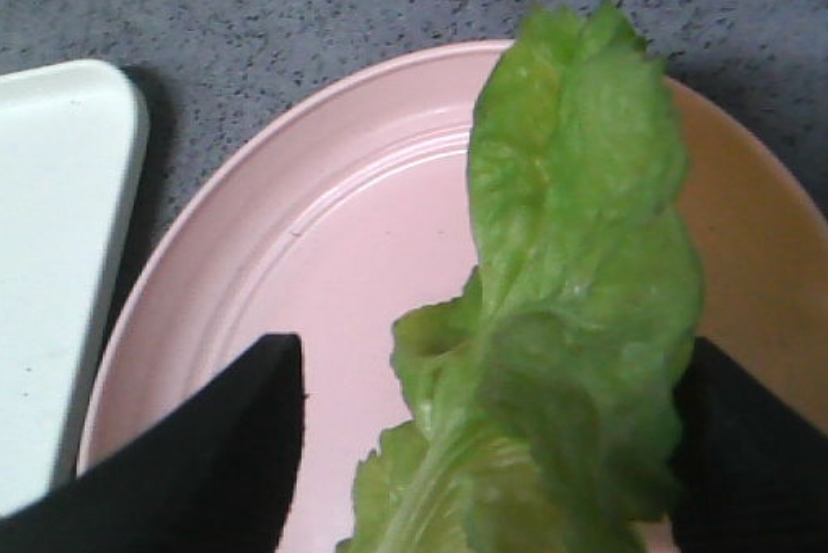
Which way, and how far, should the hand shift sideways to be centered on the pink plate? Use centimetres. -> 4.5 cm to the left
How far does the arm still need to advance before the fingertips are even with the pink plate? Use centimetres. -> about 11.9 cm
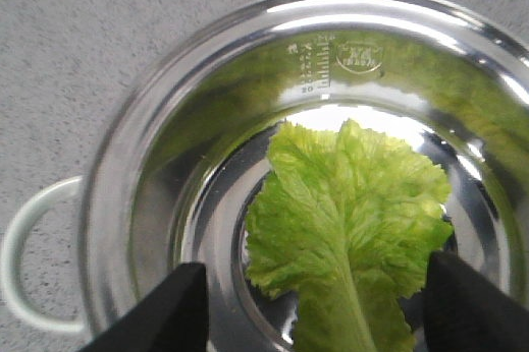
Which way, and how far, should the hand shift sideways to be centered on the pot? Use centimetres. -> 5.7 cm to the right
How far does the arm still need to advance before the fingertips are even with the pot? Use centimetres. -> about 18.5 cm
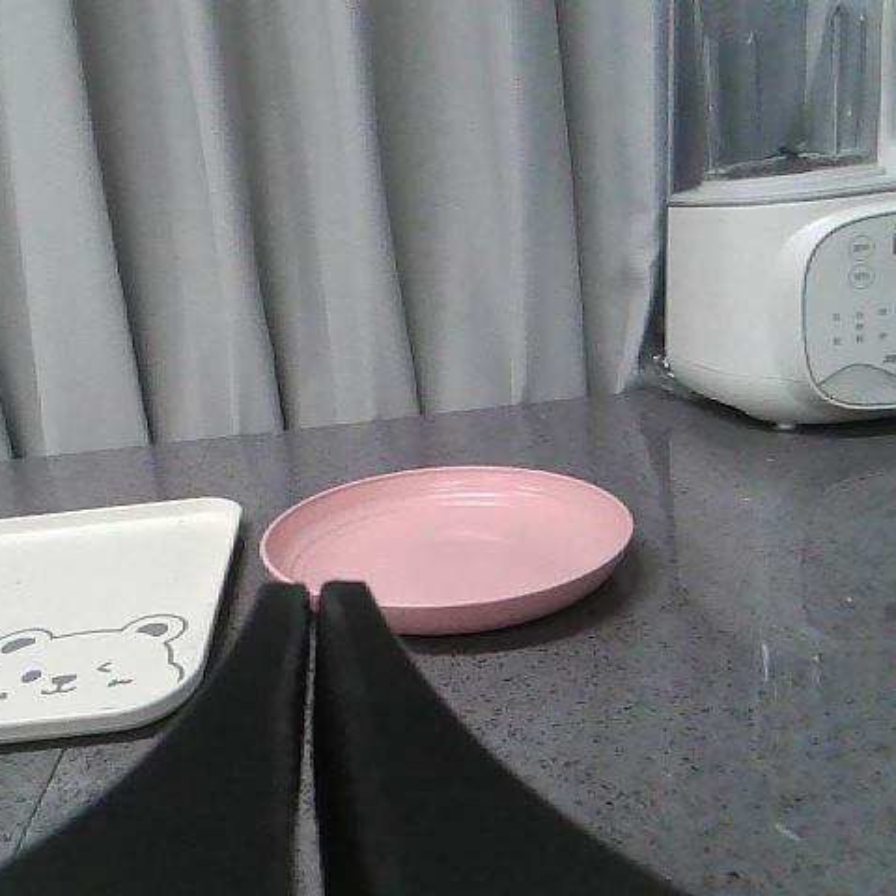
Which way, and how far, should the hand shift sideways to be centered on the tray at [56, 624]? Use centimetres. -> 13.5 cm to the left
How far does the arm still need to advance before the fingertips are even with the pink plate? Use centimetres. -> about 36.2 cm
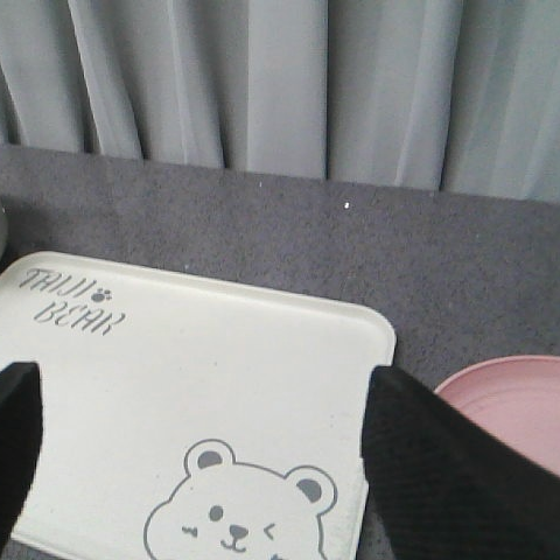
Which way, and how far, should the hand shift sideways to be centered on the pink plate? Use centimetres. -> 22.4 cm to the right
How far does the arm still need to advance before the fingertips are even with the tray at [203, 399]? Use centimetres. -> about 27.8 cm
